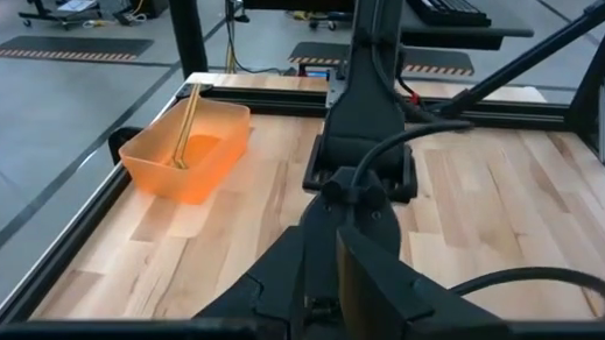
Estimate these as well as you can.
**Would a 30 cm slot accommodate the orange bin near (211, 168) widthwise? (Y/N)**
Y

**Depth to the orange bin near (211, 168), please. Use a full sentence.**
Relative to the camera, the orange bin near (211, 168) sits at a depth of 53 cm.

